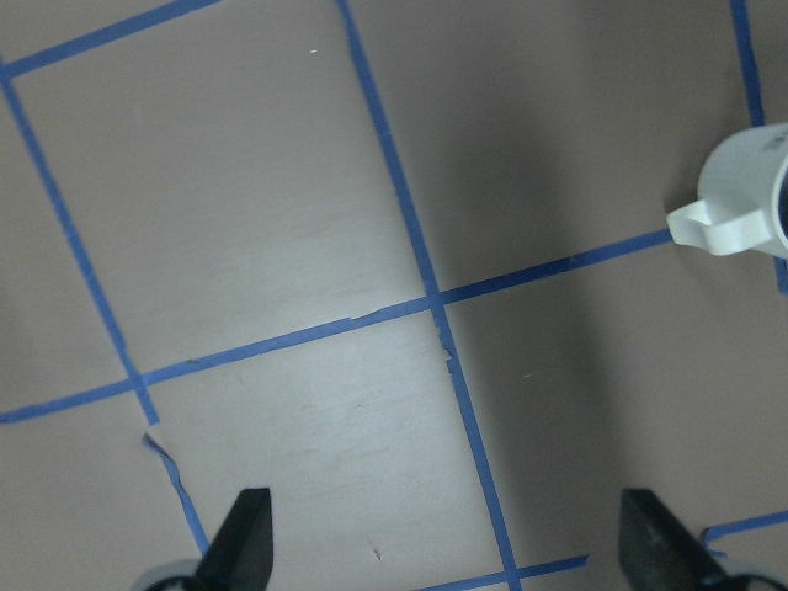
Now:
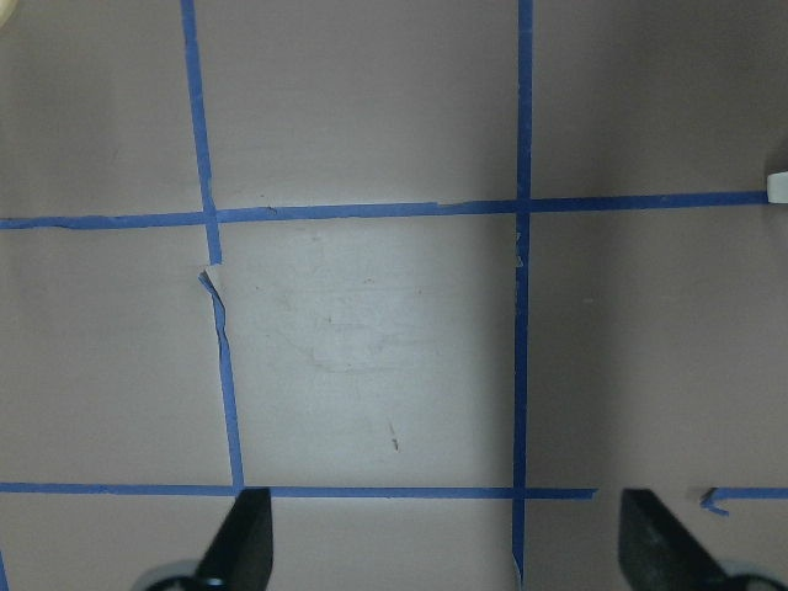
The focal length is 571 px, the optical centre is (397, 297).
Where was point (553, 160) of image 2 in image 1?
[451, 250]
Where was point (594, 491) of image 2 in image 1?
[586, 558]
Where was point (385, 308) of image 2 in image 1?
[329, 428]
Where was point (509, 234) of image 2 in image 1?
[429, 330]
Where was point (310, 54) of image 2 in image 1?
[187, 208]
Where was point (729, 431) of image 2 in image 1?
[705, 467]
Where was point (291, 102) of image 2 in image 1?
[181, 258]
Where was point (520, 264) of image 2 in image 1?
[448, 356]
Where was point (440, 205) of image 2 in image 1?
[353, 318]
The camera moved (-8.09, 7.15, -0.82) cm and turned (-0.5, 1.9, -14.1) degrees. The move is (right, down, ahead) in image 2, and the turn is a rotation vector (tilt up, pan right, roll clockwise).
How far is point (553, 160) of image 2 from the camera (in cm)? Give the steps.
In image 1: (451, 250)
Lens distortion: small
With the camera's turn undone = (451, 250) rotated by (0.5, -1.9, 14.1) degrees = (443, 257)
Shift in x = 443 - 553 = -110 px
Pixels from centre = 443 - 397 = 46 px
Depth = (focal length * move right - pixels from centre * move ahead) / shift = (571 * (-8.09) - 46 * (-0.82)) / (-110) = (-4619.39 - (-37.72)) / (-110) = -4581.67 / (-110) = 41.7 cm
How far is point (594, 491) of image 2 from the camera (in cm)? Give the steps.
In image 1: (586, 558)
Lens distortion: small
With the camera's turn undone = (586, 558) rotated by (0.5, -1.9, 14.1) degrees = (497, 585)
Shift in x = 497 - 594 = -97 px
Pixels from centre = 497 - 397 = 100 px
Depth = (focal length * move right - pixels from centre * move ahead) / shift = (571 * (-8.09) - 100 * (-0.82)) / (-97) = (-4619.39 - (-82)) / (-97) = -4537.39 / (-97) = 46.8 cm
